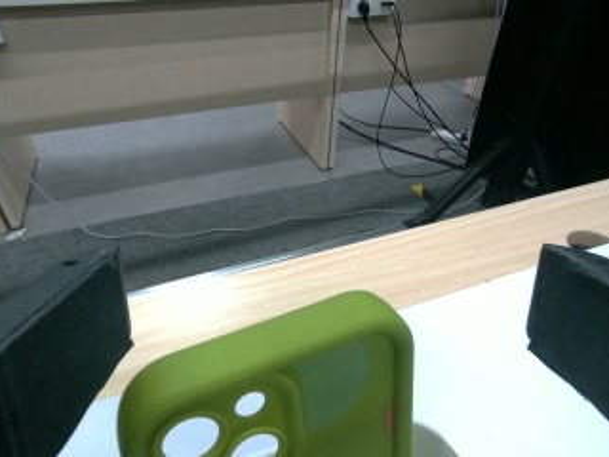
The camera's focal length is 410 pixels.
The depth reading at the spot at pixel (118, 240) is 4 feet.
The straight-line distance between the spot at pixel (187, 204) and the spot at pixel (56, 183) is 2 feet.
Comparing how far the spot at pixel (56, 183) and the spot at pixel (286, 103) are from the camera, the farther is the spot at pixel (286, 103).
